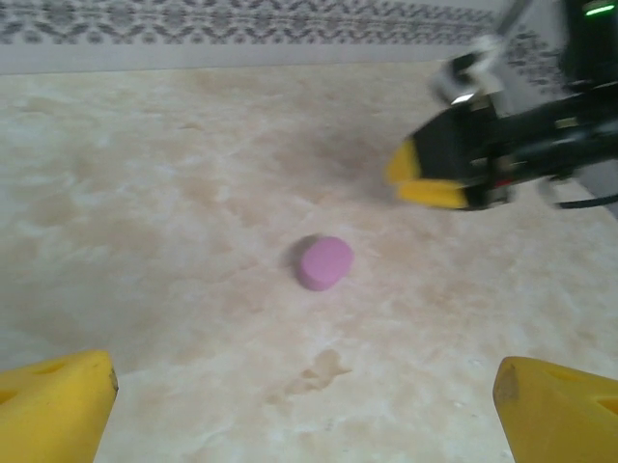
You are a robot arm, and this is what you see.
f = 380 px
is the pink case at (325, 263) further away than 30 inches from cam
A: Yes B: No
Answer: B
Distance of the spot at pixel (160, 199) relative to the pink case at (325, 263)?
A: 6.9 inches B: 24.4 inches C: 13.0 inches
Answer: A
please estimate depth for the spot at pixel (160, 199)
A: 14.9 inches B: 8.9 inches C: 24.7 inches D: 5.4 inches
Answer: A
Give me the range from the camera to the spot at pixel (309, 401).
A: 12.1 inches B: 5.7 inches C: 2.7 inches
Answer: A
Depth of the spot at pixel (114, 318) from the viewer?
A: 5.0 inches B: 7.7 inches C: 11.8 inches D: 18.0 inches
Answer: C
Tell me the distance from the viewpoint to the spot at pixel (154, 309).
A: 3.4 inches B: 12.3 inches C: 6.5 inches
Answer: B
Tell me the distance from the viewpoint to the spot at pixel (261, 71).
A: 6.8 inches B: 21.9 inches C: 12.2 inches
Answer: B
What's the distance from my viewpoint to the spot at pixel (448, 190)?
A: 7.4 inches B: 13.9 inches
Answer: B
